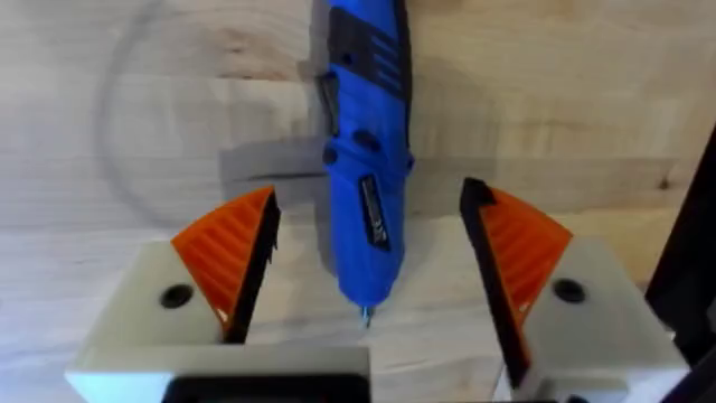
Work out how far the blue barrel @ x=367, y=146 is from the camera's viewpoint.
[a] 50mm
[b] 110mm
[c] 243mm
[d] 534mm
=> c
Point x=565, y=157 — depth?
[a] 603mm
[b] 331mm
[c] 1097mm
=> b
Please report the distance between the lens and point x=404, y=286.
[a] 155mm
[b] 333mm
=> b
